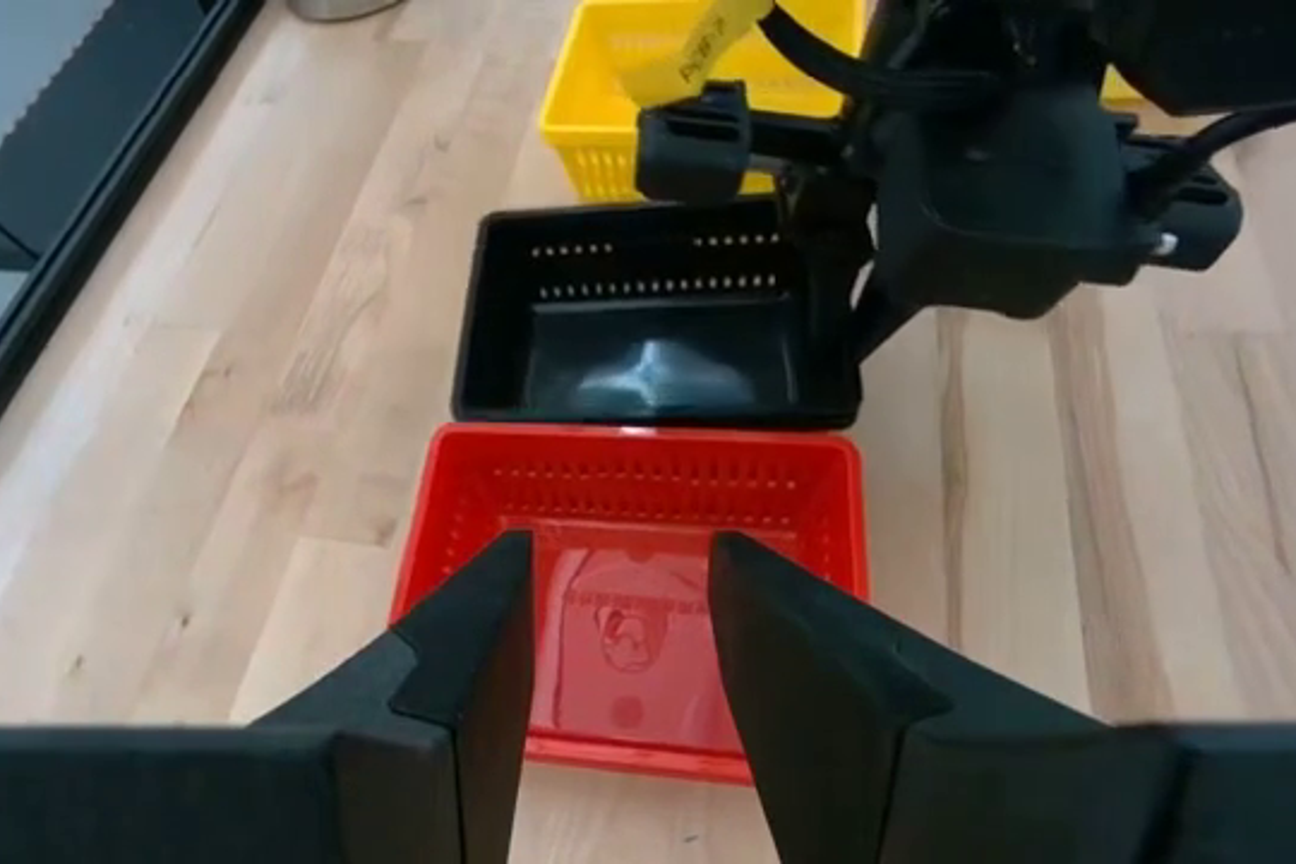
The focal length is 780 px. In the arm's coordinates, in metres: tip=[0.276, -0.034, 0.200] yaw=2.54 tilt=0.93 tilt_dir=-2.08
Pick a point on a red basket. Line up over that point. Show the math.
Red basket: pixel (622, 493)
Where the gripper would land: (648, 771)
Error right in the image ≈ -0.003 m
Error up in the image ≈ 0.107 m
Image right, in the arm's axes = (cos(yaw), sin(yaw)) = (cos(2.54), sin(2.54)) = (-0.824, 0.566)
Image up, in the arm's axes = (-sin(yaw), cos(yaw)) = (-0.566, -0.824)
Move = error right · image right + error up · image up = -0.003 · (-0.824, 0.566) + 0.107 · (-0.566, -0.824) = (-0.058, -0.090) m
Target = tip + move = (0.276, -0.034) + (-0.058, -0.090) = (0.218, -0.124) m
Distance to move = √((-0.058)² + (-0.090)²) = 0.107 m
Already lined up (within 0.02 m)? 0.107 ≥ 0.02, so no
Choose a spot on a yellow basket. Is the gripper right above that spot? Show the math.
Yellow basket: pixel (584, 82)
Where the gripper would land: (648, 771)
Error right in the image ≈ -0.009 m
Error up in the image ≈ 0.348 m
Image right, in the arm's axes = (cos(yaw), sin(yaw)) = (cos(2.54), sin(2.54)) = (-0.824, 0.566)
Image up, in the arm's axes = (-sin(yaw), cos(yaw)) = (-0.566, -0.824)
Move = error right · image right + error up · image up = -0.009 · (-0.824, 0.566) + 0.348 · (-0.566, -0.824) = (-0.190, -0.292) m
Target = tip + move = (0.276, -0.034) + (-0.190, -0.292) = (0.086, -0.326) m
Distance to move = √((-0.190)² + (-0.292)²) = 0.348 m
Lined up (within 0.02 m)? 0.348 ≥ 0.02, so no
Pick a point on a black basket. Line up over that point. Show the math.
Black basket: pixel (637, 327)
Where the gripper would land: (648, 771)
Error right in the image ≈ 0.009 m
Error up in the image ≈ 0.213 m
Image right, in the arm's axes = (cos(yaw), sin(yaw)) = (cos(2.54), sin(2.54)) = (-0.824, 0.566)
Image up, in the arm's axes = (-sin(yaw), cos(yaw)) = (-0.566, -0.824)
Move = error right · image right + error up · image up = 0.009 · (-0.824, 0.566) + 0.213 · (-0.566, -0.824) = (-0.128, -0.170) m
Target = tip + move = (0.276, -0.034) + (-0.128, -0.170) = (0.148, -0.204) m
Distance to move = √((-0.128)² + (-0.170)²) = 0.213 m
Already lined up (within 0.02 m)? 0.213 ≥ 0.02, so no
